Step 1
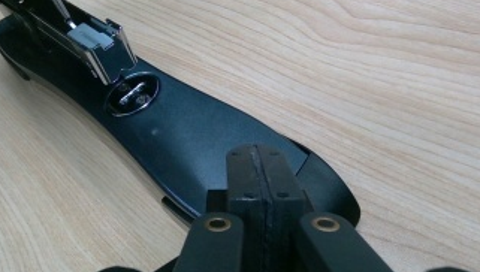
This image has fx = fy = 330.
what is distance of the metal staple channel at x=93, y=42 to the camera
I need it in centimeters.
12.7 centimetres.

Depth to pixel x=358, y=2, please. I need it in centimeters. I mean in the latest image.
19.8 centimetres.

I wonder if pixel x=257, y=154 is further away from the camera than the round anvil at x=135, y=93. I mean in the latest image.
No.

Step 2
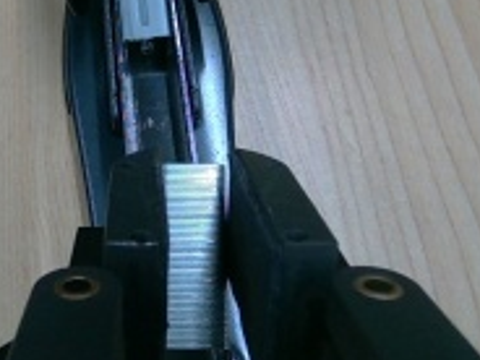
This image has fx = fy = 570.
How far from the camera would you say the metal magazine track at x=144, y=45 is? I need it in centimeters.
14.8 centimetres.

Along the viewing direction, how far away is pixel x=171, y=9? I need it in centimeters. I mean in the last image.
14.8 centimetres.

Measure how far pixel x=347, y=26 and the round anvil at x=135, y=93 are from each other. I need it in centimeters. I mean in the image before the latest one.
12.1 centimetres.

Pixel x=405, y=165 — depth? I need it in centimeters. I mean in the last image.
18.6 centimetres.

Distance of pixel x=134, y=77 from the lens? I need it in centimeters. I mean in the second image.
14.5 centimetres.

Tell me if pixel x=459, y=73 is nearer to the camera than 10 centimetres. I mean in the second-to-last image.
No.

